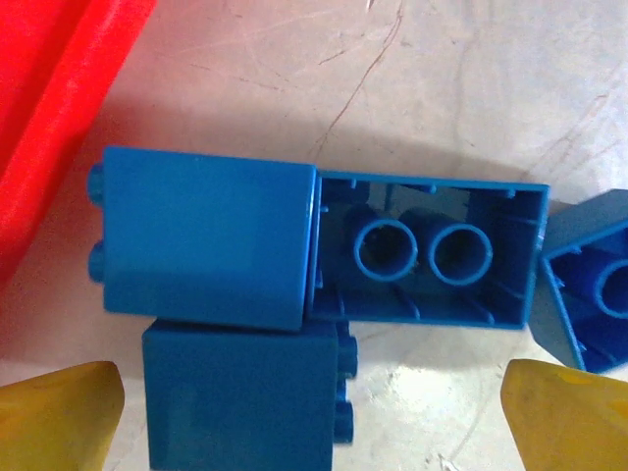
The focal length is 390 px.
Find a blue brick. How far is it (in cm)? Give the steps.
Pixel: (240, 399)
Endpoints: (146, 395), (343, 395)
Apparent size = 343 - 146 = 197 px
True size ~ 4.1 cm
Depth = focal length * true size / apparent size = 390 * 4.1 / 197 = 8.1 cm
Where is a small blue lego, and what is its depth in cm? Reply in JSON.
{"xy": [579, 319], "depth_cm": 9.3}
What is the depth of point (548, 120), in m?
0.097
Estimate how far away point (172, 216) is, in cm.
7.0
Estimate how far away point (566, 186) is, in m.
0.100
